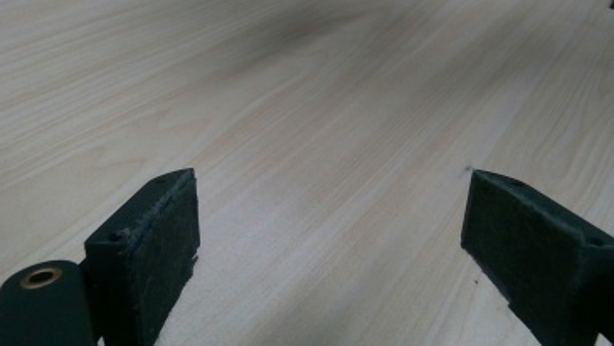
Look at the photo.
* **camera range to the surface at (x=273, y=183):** 183 mm.
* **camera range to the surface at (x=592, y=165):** 216 mm.
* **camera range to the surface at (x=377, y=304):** 151 mm.
